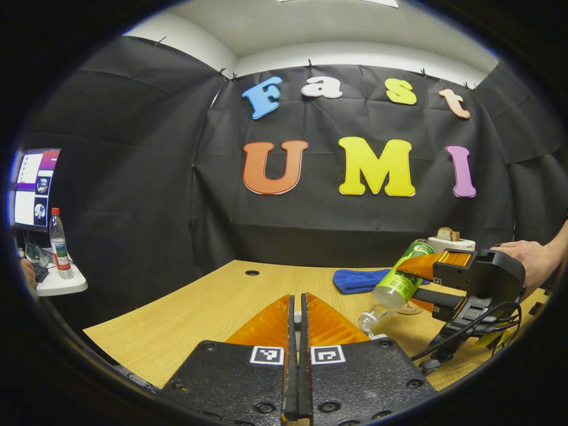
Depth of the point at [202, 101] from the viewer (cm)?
around 90.8 cm
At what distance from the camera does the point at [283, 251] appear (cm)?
around 78.1 cm
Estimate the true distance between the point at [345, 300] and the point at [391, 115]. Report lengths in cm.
around 95.5 cm
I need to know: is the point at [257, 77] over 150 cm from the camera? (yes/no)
no
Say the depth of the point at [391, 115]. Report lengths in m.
around 0.719 m
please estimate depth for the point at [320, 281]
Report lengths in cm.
around 57.7 cm
